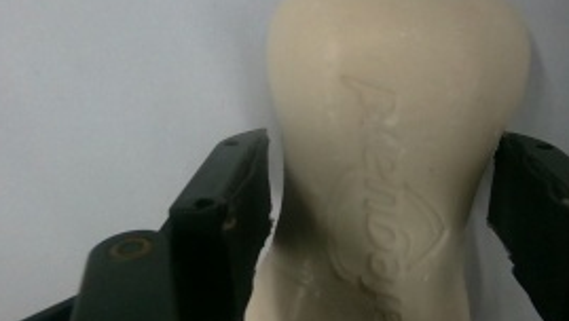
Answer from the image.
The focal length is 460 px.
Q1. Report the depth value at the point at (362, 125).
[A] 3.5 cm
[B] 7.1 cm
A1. B

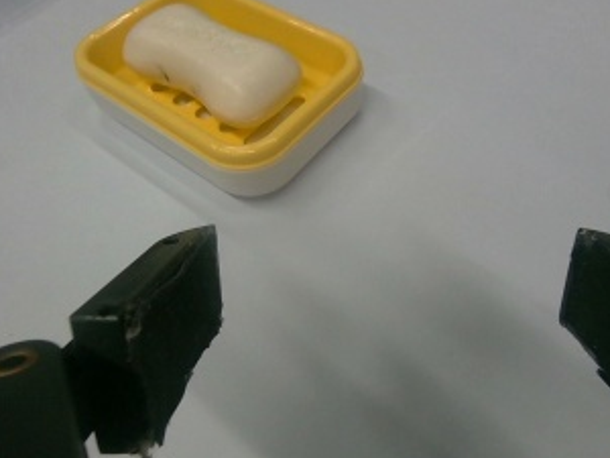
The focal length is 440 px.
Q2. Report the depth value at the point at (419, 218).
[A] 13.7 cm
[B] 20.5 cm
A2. B

